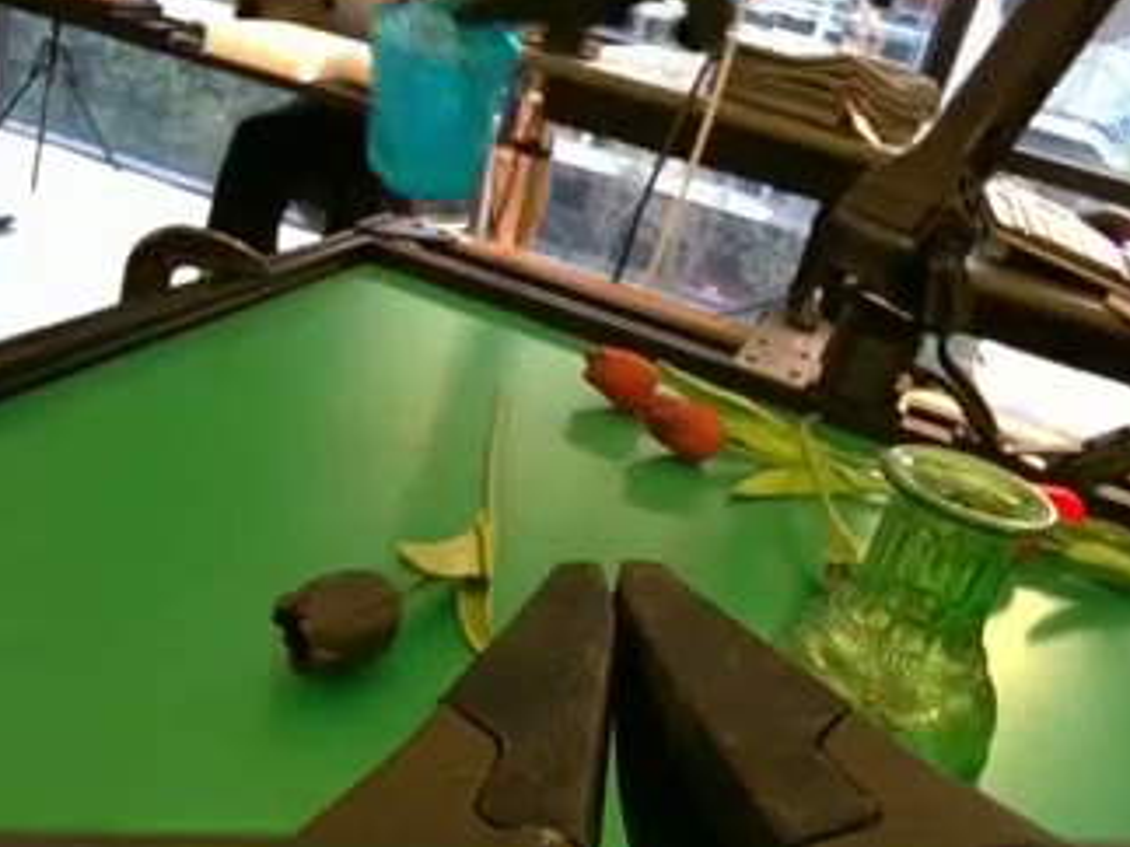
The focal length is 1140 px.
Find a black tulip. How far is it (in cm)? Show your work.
Position in the image: (341, 614)
Edge pixels: (286, 642), (400, 598)
Size in pixels = sqrt((400 - 286)**2 + (642 - 598)**2) = 122 px
Physical size ~ 4.3 cm
Distance = focal length * physical size / size in pixels = 1140 * 4.3 / 122 = 40.2 cm
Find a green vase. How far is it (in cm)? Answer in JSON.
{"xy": [886, 638], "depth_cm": 34.1}
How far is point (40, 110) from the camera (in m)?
4.007
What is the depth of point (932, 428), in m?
0.775
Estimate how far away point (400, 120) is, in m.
0.523
